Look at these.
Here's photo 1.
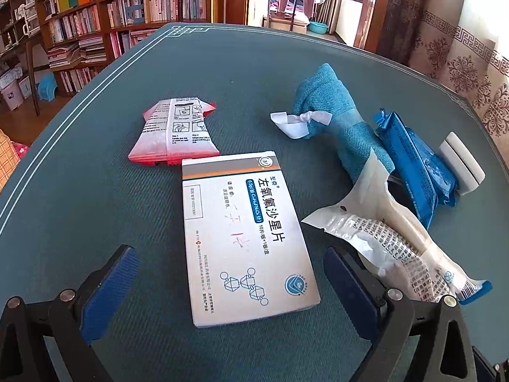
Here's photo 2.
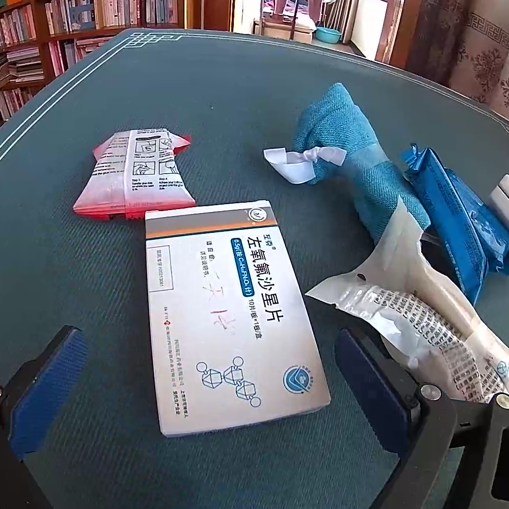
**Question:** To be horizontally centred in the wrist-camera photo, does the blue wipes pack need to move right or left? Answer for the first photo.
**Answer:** left

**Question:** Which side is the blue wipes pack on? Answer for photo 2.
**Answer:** right

